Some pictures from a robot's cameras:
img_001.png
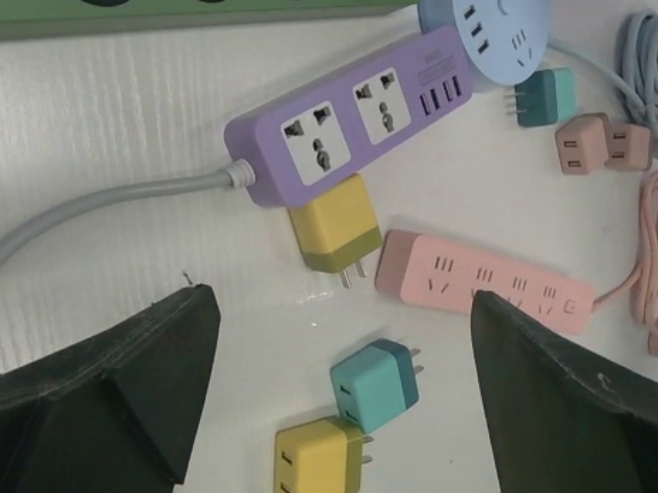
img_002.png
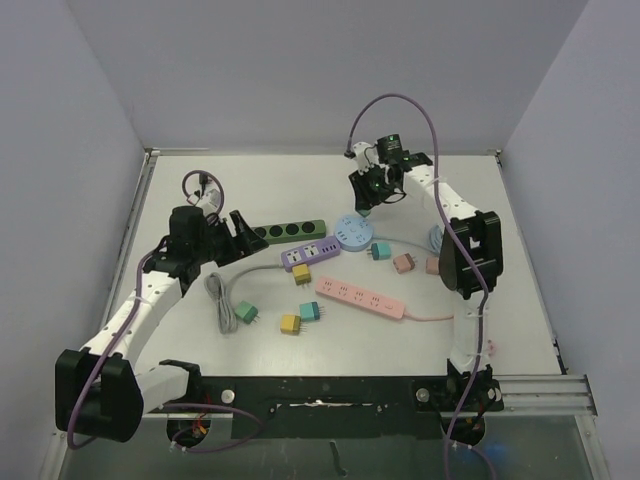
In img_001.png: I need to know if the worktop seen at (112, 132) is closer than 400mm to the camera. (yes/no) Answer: yes
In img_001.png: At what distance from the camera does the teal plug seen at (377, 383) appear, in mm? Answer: 327mm
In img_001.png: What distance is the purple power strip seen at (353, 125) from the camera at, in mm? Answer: 292mm
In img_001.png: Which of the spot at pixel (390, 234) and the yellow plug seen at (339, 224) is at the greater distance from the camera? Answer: the spot at pixel (390, 234)
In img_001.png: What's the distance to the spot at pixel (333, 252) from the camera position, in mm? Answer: 297mm
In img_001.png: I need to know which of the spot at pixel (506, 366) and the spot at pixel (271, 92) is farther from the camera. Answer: the spot at pixel (271, 92)
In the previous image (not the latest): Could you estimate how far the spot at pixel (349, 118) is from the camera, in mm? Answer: 290mm
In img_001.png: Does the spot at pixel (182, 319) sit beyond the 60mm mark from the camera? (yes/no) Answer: yes
